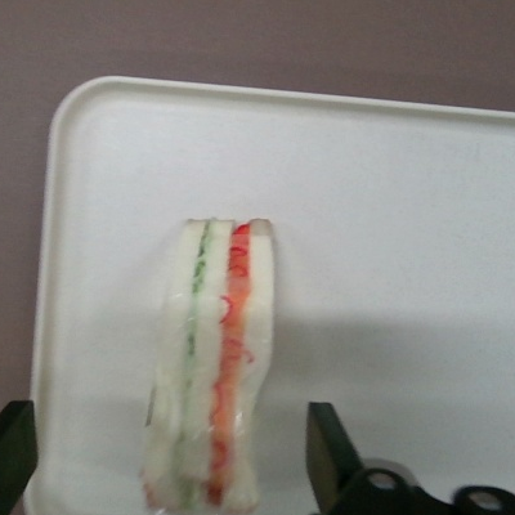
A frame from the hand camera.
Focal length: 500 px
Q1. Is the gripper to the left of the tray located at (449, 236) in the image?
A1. yes

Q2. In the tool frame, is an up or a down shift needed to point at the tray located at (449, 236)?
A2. up

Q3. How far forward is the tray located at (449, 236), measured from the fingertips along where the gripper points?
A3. 123 millimetres

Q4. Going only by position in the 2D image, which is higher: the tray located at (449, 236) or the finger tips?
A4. the tray located at (449, 236)

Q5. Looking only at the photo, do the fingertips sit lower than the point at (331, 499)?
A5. no

